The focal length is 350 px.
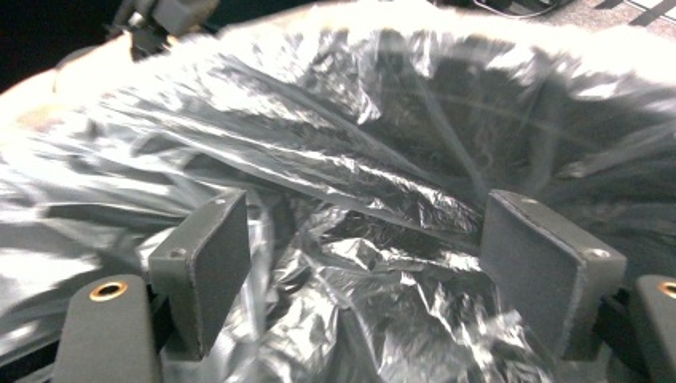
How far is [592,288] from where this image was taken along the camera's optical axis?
6.5 cm

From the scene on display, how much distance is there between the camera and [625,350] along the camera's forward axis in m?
0.06

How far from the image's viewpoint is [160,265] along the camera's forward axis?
6.5 cm

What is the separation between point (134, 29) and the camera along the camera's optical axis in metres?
0.26

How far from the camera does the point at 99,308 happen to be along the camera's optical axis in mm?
58

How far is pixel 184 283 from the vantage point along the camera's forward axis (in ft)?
0.22

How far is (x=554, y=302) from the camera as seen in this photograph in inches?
2.82

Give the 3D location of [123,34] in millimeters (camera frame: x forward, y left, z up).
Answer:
(262, 163, 119)

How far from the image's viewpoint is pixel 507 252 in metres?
0.09

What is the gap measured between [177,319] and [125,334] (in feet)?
0.06

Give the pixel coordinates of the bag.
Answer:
[359,216]

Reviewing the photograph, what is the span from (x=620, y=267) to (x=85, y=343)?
0.299 ft

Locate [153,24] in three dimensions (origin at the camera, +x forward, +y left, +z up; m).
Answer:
(0.260, 0.139, 0.126)
